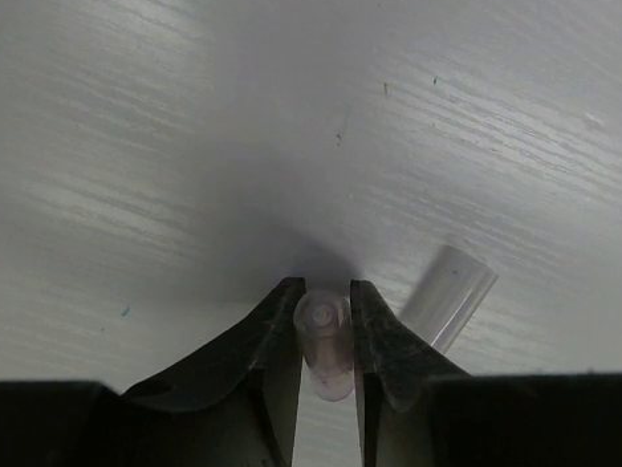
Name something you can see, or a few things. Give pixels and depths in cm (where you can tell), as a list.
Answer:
- clear cap [450,293]
- tiny pale pink pen cap [324,341]: 13.1 cm

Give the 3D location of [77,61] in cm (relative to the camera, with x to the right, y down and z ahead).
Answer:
(-5.4, -4.0, 12.4)

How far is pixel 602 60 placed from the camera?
0.132m

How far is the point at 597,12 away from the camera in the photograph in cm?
12.8

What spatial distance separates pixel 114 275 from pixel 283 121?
0.062 metres

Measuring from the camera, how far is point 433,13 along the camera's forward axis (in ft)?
0.411

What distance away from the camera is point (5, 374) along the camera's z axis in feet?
0.499

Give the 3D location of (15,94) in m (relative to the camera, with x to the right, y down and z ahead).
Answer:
(-0.069, -0.032, 0.125)

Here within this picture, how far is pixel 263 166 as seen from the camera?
0.136 m

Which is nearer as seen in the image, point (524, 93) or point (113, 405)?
point (113, 405)

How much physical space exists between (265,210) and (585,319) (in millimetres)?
109

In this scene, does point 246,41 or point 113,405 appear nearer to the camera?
point 113,405

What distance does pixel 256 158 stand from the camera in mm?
135

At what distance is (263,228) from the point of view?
0.467 ft

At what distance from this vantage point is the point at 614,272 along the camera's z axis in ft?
0.514

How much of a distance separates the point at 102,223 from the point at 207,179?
30 millimetres

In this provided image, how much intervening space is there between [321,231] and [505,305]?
0.064 m

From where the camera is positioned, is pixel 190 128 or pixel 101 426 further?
pixel 190 128
